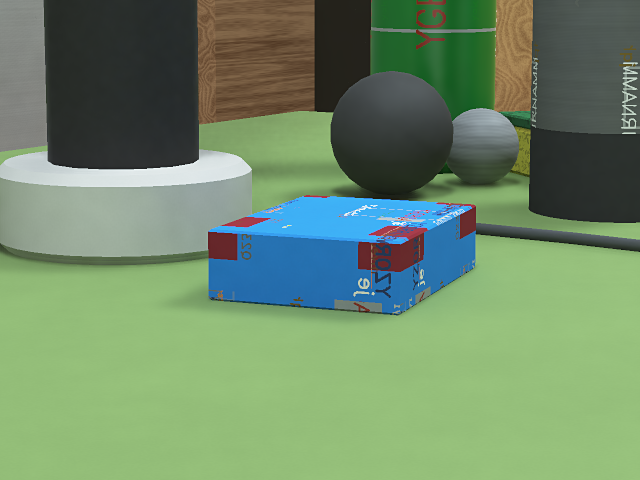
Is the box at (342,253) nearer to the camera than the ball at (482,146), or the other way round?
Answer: The nearer one is the box.
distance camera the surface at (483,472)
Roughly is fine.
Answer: Around 388 millimeters.
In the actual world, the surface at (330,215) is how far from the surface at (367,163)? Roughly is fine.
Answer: About 207 millimeters.
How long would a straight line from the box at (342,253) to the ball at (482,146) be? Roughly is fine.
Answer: ~308 millimeters
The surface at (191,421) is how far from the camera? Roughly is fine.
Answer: It's about 430 millimeters away.
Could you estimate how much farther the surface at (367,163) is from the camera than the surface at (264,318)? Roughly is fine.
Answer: 259 millimeters farther.
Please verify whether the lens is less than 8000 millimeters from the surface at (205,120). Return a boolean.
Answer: true
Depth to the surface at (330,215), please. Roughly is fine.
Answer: It's about 608 millimeters away.
